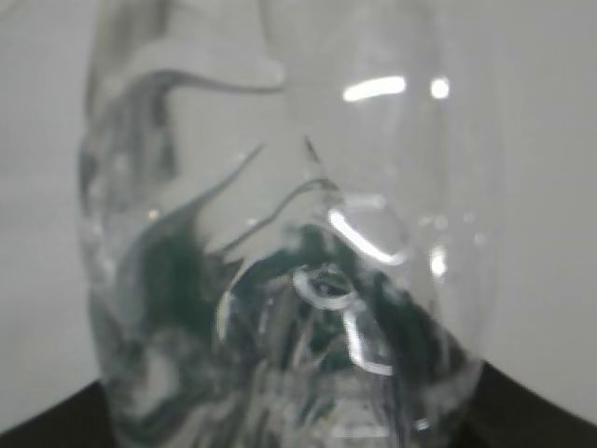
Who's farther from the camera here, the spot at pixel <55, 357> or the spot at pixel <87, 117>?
the spot at pixel <87, 117>
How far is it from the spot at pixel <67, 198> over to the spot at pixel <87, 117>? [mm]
55 millimeters
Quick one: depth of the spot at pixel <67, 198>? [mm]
265 millimeters
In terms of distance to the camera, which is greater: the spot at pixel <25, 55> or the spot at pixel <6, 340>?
the spot at pixel <25, 55>
